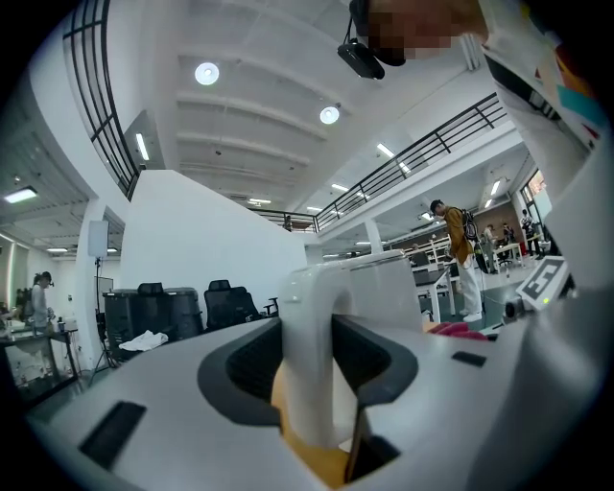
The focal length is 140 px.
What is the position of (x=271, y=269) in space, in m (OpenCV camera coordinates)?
(-0.757, 0.520, 3.079)

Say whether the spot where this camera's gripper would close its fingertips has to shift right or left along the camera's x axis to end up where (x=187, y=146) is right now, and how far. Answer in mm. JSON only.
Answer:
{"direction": "left", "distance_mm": 4481}

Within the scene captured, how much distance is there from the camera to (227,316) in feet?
6.539

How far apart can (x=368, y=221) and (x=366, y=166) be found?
3.853 meters

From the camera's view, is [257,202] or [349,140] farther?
[257,202]

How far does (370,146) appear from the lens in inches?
175.31

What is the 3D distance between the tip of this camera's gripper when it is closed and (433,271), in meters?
2.338

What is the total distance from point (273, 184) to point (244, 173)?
1.780 meters

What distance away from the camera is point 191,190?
8.199 ft

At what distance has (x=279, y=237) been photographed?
3.443 metres

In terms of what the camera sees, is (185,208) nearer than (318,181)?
Yes

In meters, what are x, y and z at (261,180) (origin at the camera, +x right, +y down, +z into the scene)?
(-2.271, -3.353, 6.877)

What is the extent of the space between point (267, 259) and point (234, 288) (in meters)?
0.959

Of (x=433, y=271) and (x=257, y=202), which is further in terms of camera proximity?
(x=257, y=202)

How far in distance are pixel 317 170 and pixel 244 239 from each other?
5.072 m

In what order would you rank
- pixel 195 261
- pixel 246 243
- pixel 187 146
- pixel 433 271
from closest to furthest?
pixel 433 271 < pixel 195 261 < pixel 246 243 < pixel 187 146

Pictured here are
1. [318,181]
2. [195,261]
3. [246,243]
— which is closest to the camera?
[195,261]

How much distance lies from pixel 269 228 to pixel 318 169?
4451 mm

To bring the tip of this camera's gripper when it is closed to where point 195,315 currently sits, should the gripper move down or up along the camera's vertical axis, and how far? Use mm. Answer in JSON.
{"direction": "down", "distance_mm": 900}

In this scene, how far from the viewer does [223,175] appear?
19.052ft

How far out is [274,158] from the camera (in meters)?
5.800

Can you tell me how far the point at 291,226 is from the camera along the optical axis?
5.815m

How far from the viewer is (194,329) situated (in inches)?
58.77

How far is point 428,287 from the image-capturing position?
3.553 ft

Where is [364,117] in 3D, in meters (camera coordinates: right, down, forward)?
(2.031, -4.502, 3.865)

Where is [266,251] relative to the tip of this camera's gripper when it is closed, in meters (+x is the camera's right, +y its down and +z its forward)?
(-0.884, 0.071, 3.028)

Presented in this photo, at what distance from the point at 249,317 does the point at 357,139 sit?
6215mm
